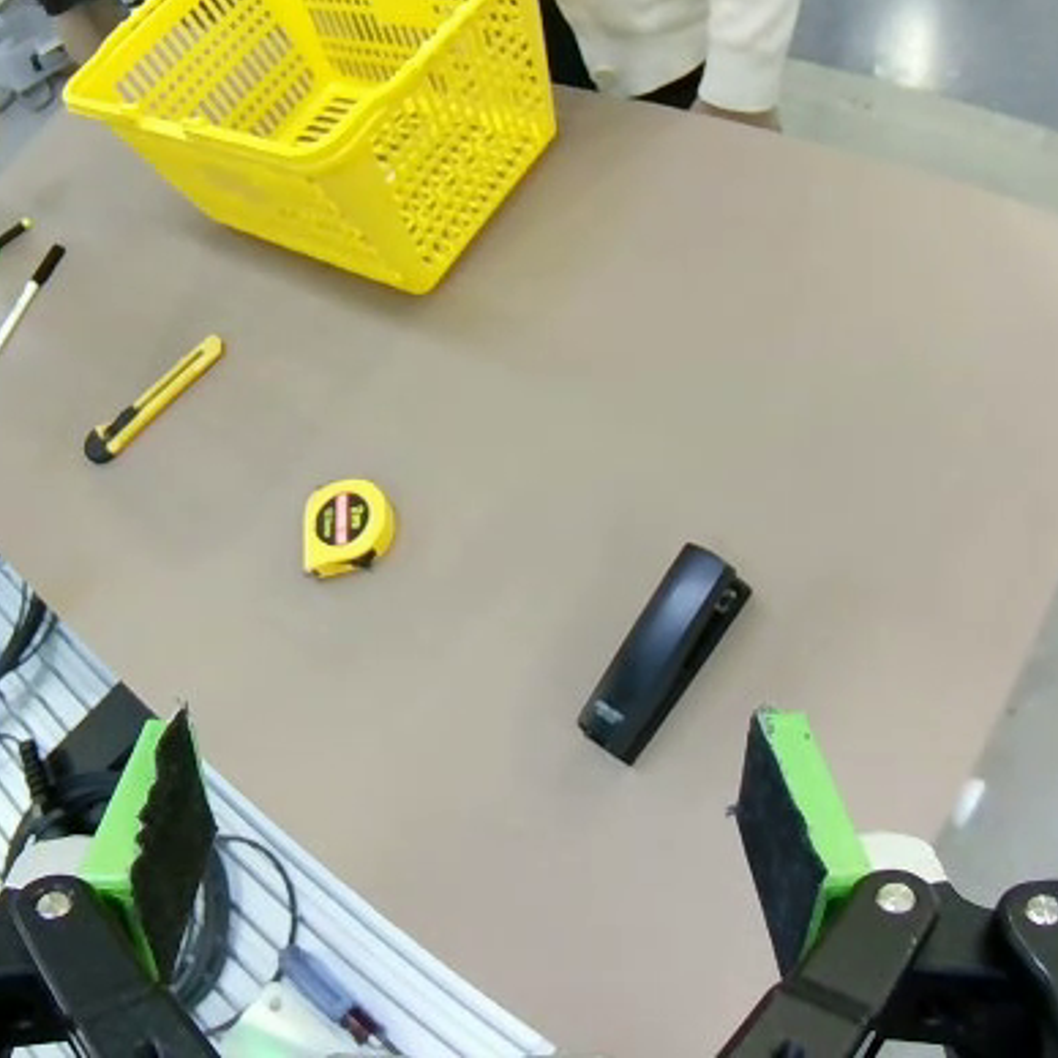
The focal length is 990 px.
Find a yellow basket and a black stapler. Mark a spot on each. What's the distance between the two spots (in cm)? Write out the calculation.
Yellow basket: pixel (347, 124), depth ≈ 56.3 cm
Black stapler: pixel (699, 595), depth ≈ 48.9 cm
Difference across the image ≈ 32.4 cm
Depth difference = 56.3 − 48.9 = 7.4 cm
Straight-line distance = √(difference across the image² + depth difference²) = √(32.4² + 7.4²) = 33.2 cm
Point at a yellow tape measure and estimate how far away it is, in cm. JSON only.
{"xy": [347, 514], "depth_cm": 63.4}
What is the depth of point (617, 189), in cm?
72.6
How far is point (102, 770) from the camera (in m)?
0.78
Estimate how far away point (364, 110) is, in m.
0.56
